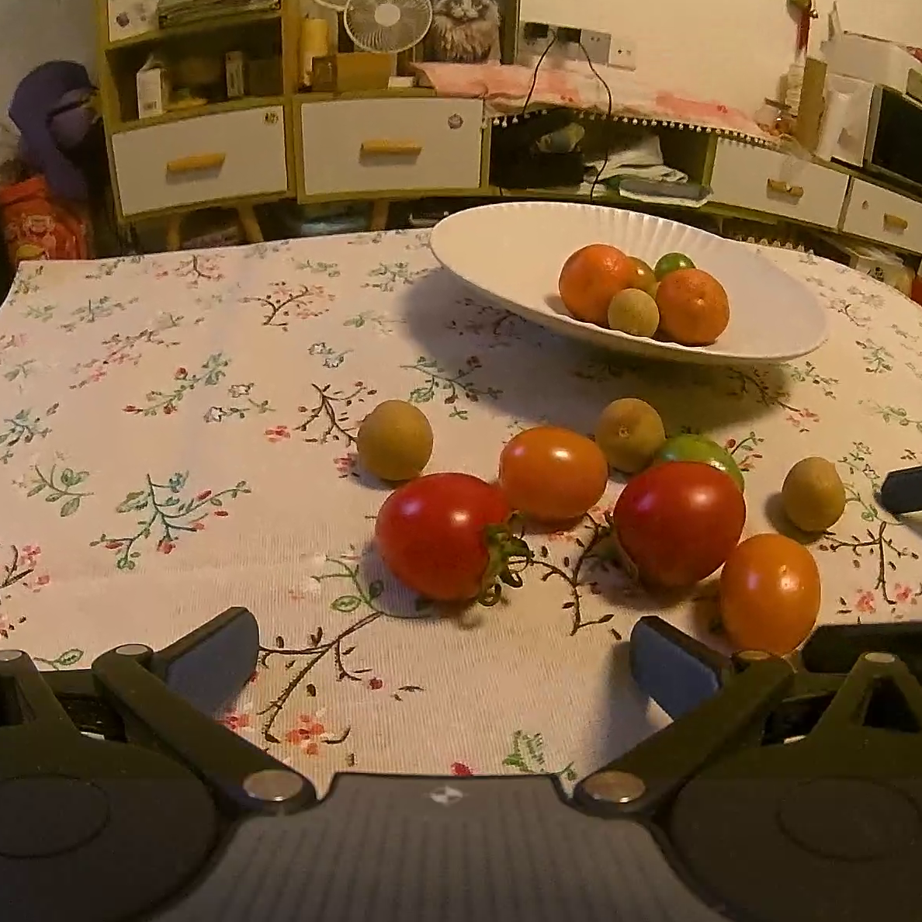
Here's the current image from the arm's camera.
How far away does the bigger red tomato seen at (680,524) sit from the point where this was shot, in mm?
approx. 148 mm
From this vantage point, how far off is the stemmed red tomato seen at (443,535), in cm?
approx. 14.6 cm
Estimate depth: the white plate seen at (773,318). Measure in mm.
approx. 262 mm
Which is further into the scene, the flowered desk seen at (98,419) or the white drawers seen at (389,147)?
the white drawers
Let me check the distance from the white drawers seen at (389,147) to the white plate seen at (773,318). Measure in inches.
approx. 38.3 in
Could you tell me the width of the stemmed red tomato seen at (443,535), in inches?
approx. 1.5 in
